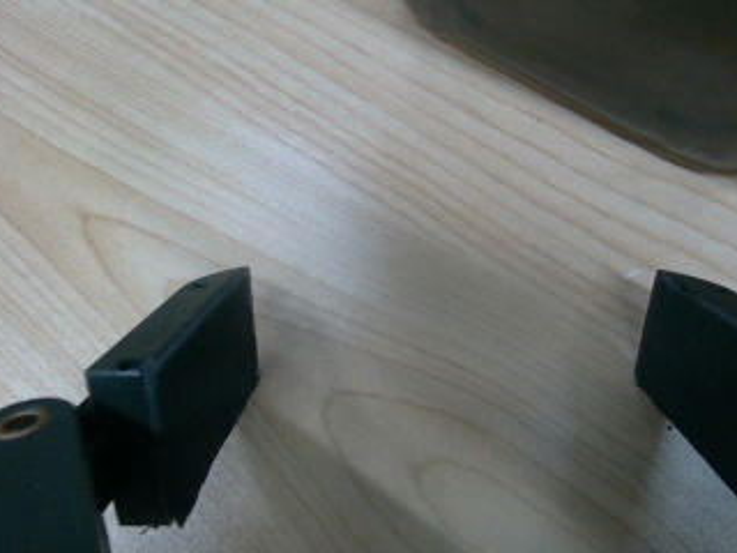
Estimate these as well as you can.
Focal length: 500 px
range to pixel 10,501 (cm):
5.0
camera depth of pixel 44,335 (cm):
11.0
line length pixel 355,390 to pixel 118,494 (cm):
4.5
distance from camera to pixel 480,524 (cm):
8.7
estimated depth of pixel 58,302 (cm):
11.3
